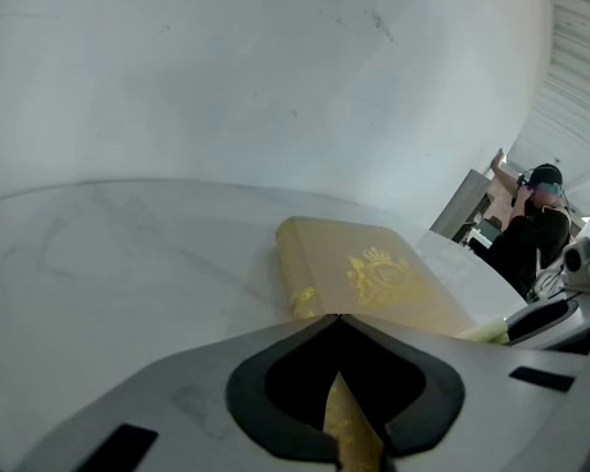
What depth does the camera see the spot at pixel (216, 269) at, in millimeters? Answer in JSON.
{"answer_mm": 168}

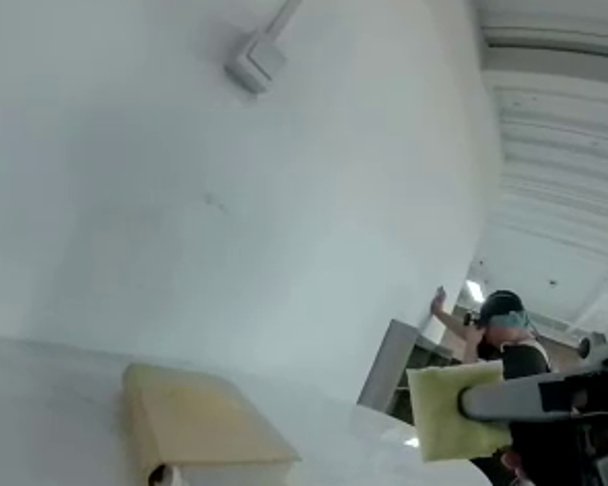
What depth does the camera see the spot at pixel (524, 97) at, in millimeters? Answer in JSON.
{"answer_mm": 1616}

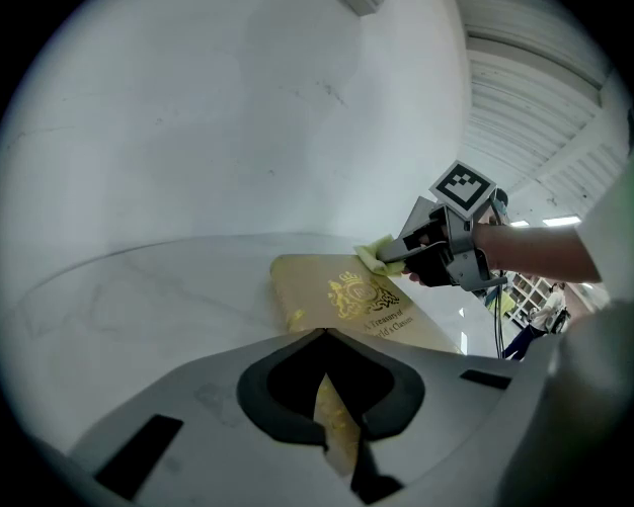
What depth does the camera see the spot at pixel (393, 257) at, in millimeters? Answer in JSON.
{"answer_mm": 217}

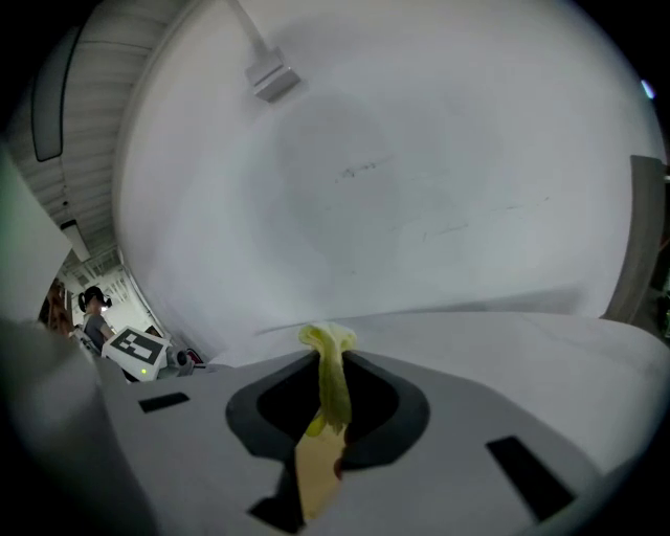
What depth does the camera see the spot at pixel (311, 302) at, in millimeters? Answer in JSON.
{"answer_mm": 413}

